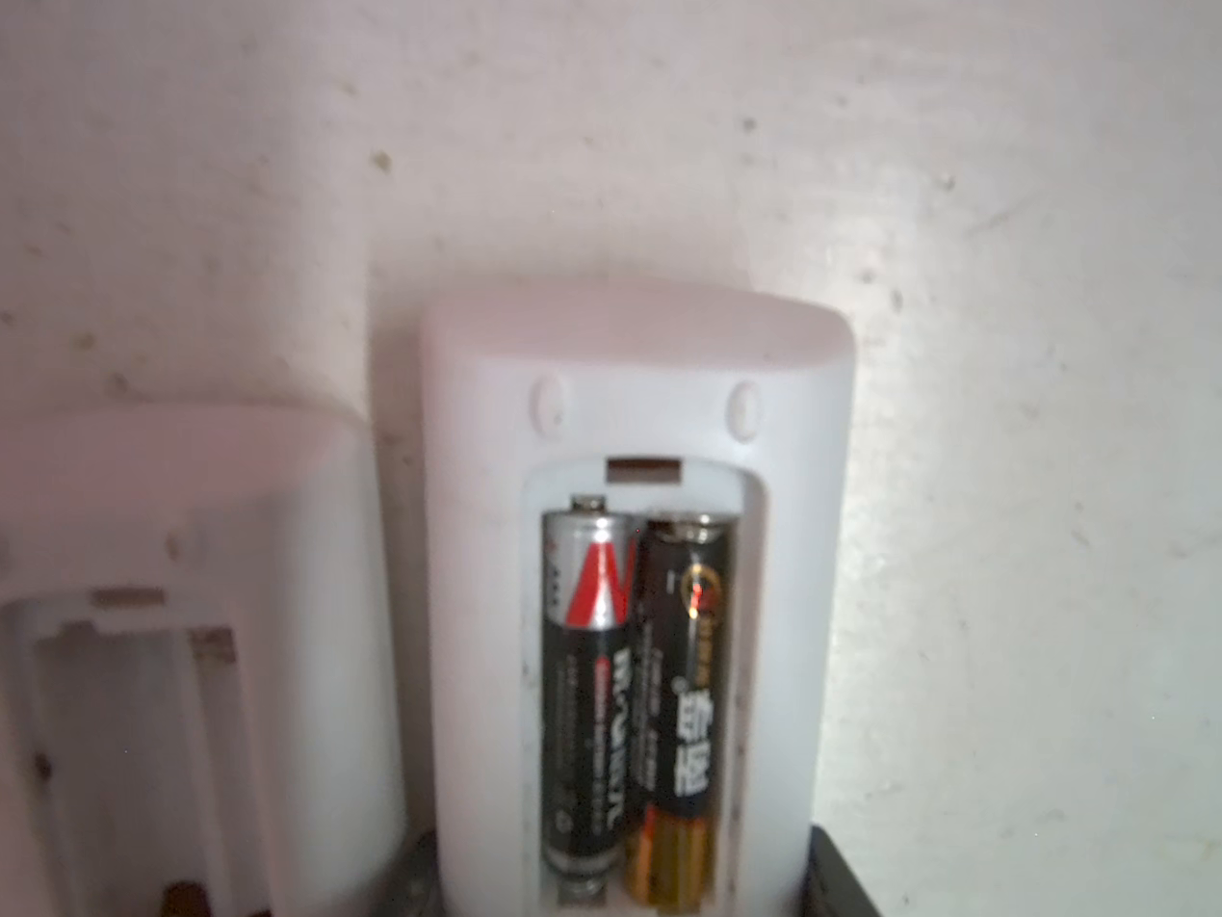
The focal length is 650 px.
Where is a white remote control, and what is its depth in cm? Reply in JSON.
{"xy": [636, 387], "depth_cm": 6.7}
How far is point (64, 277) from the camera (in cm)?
8.3
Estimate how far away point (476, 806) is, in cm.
7.7
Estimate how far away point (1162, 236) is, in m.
0.095
